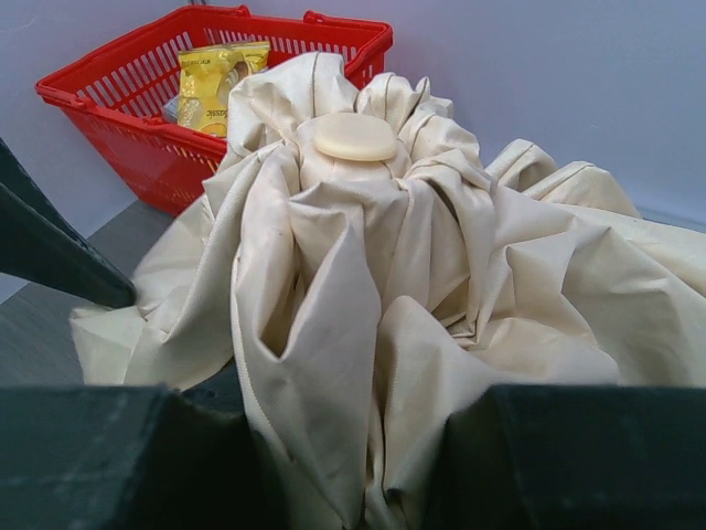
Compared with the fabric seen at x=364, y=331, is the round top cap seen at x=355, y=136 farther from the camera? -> Yes.
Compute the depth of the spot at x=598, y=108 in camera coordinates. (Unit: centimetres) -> Roughly 58.9cm.
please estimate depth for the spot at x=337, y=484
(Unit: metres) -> Roughly 0.072m.
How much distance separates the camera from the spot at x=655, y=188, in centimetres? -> Roughly 61.8cm.
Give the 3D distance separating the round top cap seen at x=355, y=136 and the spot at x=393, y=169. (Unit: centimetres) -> Roughly 1.2cm.
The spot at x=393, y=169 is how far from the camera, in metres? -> Roughly 0.099m.
